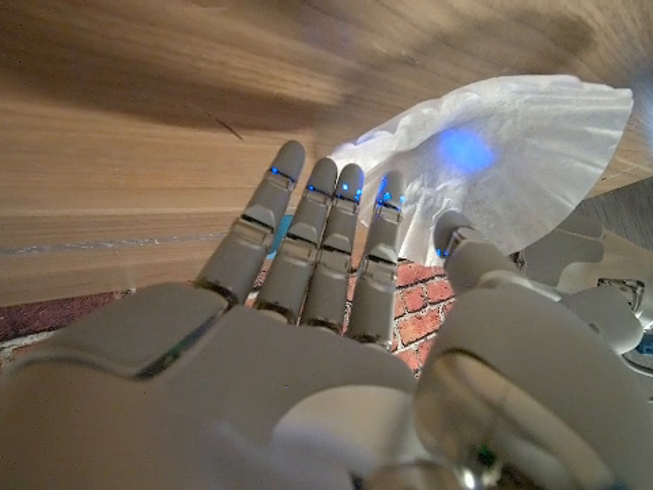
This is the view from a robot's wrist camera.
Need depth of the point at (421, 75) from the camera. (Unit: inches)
6.1 inches
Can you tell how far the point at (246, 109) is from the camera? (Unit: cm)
15.9 centimetres
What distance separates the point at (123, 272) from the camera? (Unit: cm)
42.0 centimetres
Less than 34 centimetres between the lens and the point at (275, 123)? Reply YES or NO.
YES
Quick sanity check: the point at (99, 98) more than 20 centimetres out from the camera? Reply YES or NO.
NO
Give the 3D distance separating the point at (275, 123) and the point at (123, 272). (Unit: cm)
35.1 centimetres
